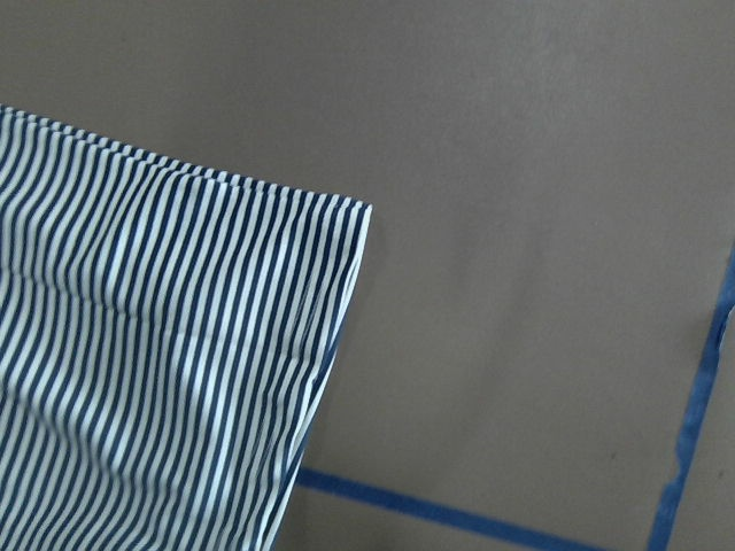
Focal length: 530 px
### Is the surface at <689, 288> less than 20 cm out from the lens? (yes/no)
No

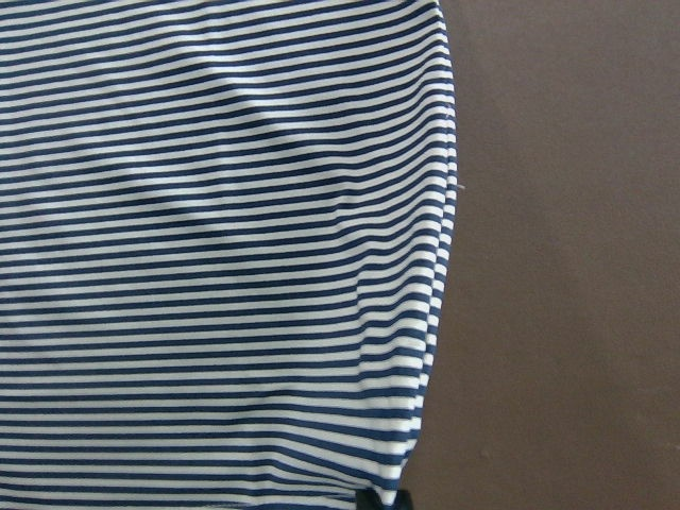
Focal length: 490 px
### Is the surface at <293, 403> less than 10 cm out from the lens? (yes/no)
No

